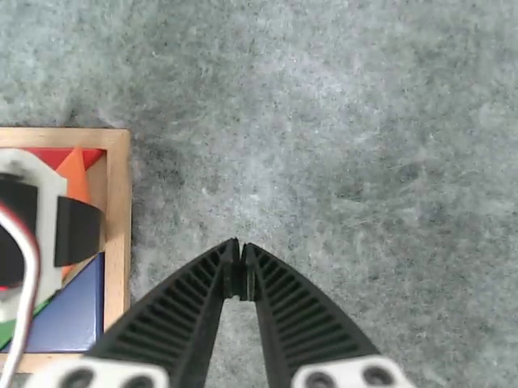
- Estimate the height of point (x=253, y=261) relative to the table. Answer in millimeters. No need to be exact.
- 76 mm
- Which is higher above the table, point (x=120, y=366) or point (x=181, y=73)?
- point (x=120, y=366)
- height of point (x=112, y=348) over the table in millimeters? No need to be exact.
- 113 mm
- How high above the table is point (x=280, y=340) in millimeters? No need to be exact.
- 106 mm
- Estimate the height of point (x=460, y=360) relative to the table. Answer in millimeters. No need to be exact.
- 0 mm
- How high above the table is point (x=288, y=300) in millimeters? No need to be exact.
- 94 mm
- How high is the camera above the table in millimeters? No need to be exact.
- 193 mm
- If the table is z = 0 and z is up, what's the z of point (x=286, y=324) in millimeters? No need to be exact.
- 102 mm
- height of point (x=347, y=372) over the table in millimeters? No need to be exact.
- 118 mm
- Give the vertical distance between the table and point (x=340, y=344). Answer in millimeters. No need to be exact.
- 109 mm
